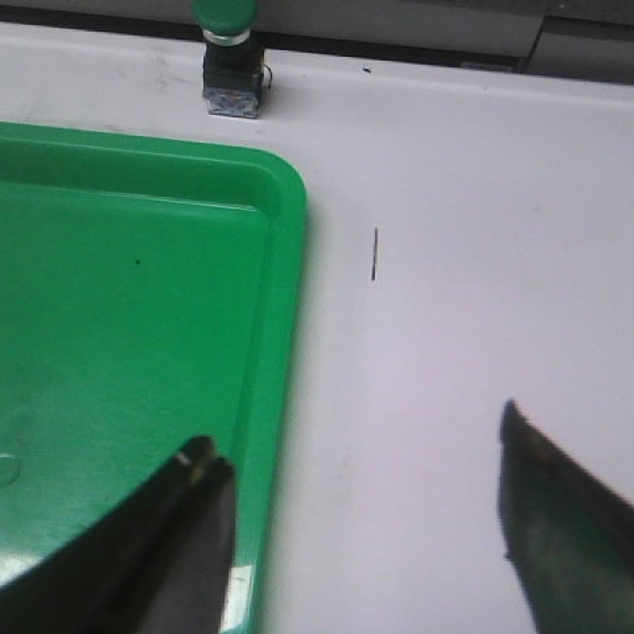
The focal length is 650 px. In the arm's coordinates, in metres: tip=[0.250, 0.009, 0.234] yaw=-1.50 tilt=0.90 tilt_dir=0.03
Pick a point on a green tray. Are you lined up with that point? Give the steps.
Green tray: at (114, 271)
Going straight down, the gripper lands at: (343, 611)
Offset right in the picture ~ -0.128 m
Offset up in the picture ~ 0.173 m
Picture right, in the arm's axes = (cos(yaw), sin(yaw)) = (cos(-1.50), sin(-1.50)) = (0.071, -0.997)
Picture up, in the arm's axes = (-sin(yaw), cos(yaw)) = (0.997, 0.071)
Move = offset right * picture right + offset up * picture up = -0.128 * (0.071, -0.997) + 0.173 * (0.997, 0.071) = (0.163, 0.140) m
Goal = tip + move = (0.250, 0.009) + (0.163, 0.140) = (0.413, 0.149) m
Length of the move = sqrt(0.163**2 + 0.140**2) = 0.215 m
Lined up (within 0.02 m)? 0.215 >= 0.02, so no
